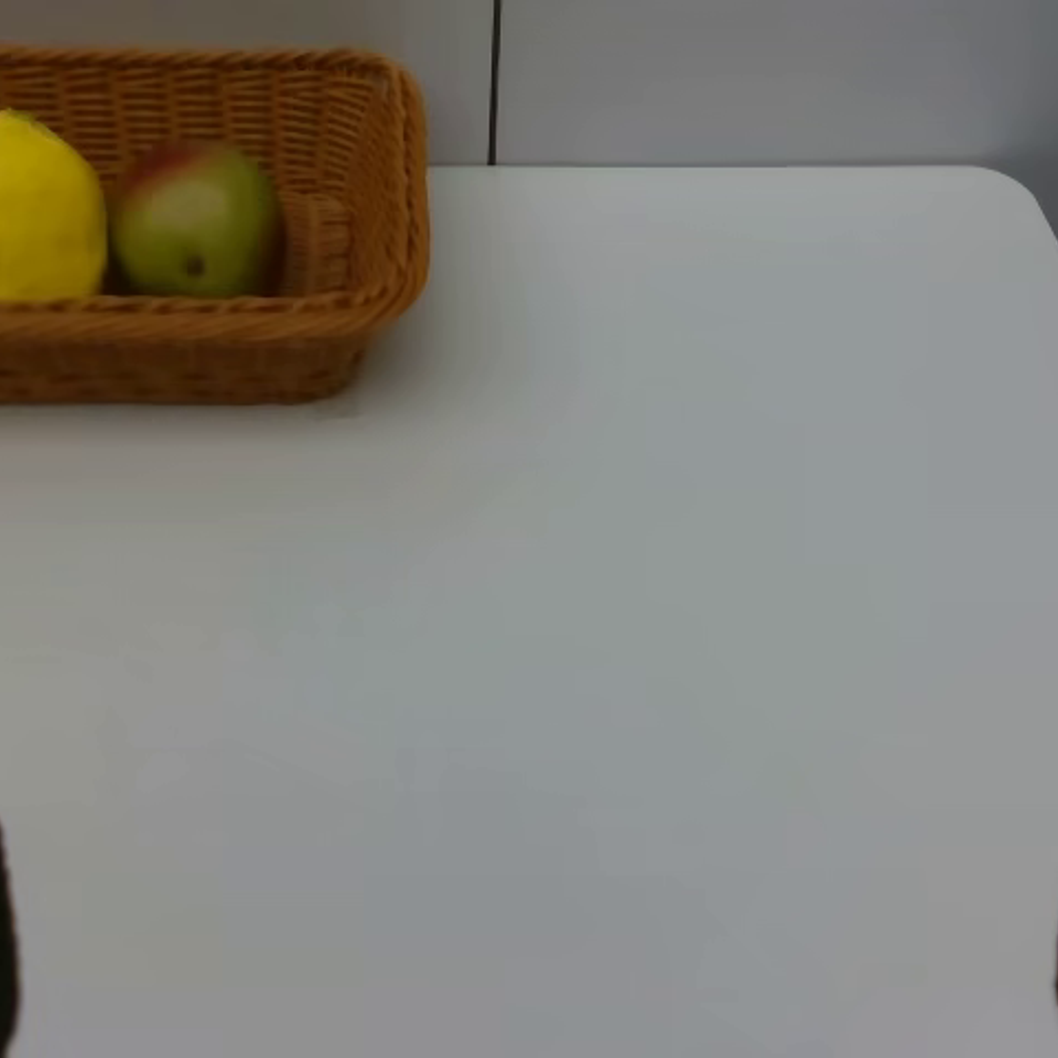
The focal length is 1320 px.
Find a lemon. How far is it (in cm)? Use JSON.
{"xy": [23, 219], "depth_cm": 51.4}
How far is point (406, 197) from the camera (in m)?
0.547
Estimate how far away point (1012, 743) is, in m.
0.451
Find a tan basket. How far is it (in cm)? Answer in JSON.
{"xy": [331, 120], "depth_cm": 63.5}
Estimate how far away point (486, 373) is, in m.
0.573
